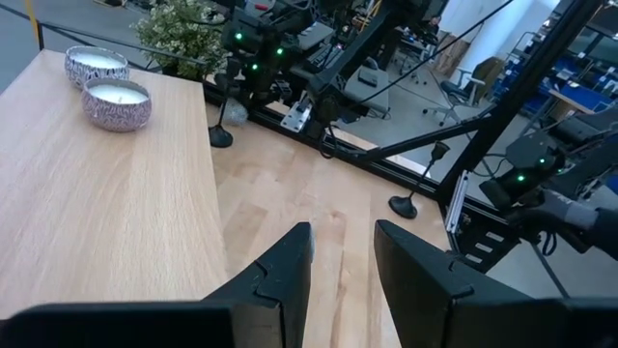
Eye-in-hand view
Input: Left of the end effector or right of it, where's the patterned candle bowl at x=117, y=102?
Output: left
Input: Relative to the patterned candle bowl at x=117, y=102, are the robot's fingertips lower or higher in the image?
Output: lower
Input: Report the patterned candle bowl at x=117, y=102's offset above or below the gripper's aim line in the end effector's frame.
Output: 2.1cm up
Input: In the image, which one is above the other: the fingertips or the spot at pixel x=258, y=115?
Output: the spot at pixel x=258, y=115
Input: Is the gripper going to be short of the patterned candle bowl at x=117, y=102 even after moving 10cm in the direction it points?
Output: yes
